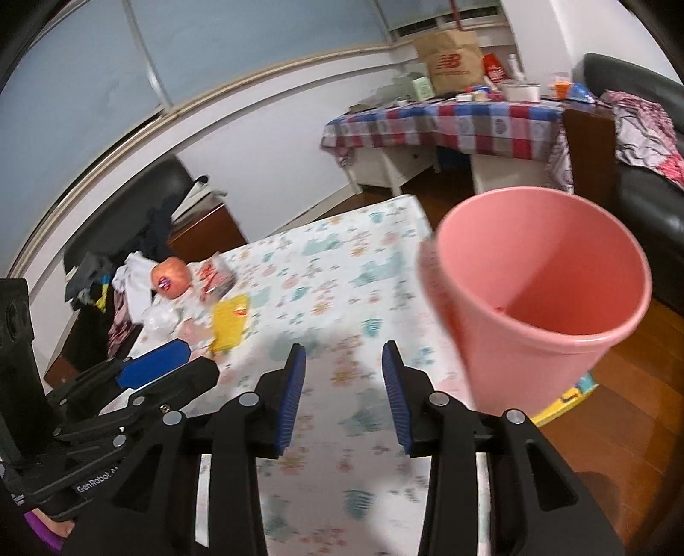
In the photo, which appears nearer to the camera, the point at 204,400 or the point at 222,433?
the point at 222,433

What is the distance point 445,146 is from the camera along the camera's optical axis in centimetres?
90.1

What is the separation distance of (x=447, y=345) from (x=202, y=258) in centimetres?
61.2

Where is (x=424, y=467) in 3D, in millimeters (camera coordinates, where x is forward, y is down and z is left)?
(126, 113, -49)

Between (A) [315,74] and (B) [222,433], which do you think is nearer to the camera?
(B) [222,433]

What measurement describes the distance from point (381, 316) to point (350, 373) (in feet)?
0.204

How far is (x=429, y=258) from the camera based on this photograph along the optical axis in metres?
0.271

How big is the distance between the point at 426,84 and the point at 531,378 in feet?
4.521

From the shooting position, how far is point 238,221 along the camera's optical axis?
4.393 ft

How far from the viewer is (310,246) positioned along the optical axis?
0.381 m

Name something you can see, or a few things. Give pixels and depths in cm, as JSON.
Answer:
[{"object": "red-and-white packet", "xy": [215, 276], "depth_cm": 34.9}, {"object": "yellow wrapper", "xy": [231, 322], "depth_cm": 29.7}, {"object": "apple", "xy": [170, 278], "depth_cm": 40.5}]

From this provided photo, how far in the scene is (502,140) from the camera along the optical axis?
69.0cm

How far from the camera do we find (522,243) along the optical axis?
276mm

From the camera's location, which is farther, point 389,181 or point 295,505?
point 389,181

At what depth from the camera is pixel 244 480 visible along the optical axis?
4.6 centimetres

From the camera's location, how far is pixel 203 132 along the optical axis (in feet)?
3.341

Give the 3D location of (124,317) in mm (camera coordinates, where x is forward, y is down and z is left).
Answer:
(642, 116, 727)

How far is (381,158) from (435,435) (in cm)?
141.4
